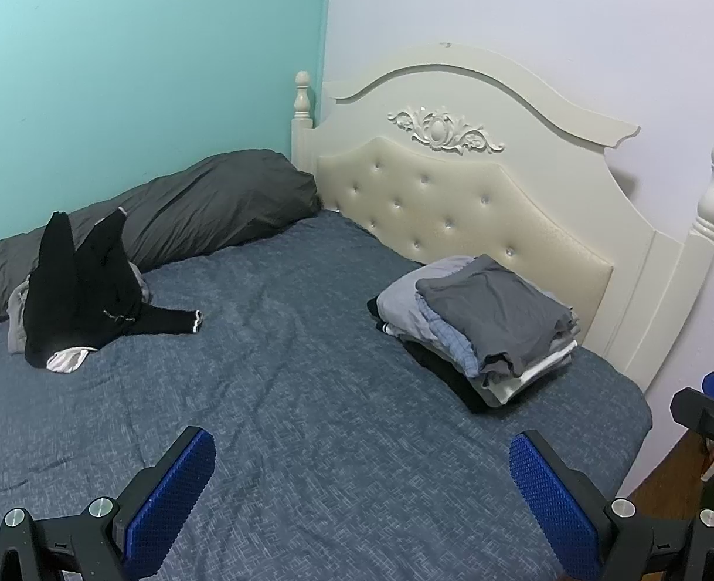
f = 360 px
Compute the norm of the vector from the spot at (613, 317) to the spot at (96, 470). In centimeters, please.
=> 104.0 centimeters
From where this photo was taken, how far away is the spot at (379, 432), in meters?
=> 0.557 meters
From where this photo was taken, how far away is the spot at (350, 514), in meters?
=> 0.426 meters
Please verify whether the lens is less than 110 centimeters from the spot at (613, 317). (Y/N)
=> Y
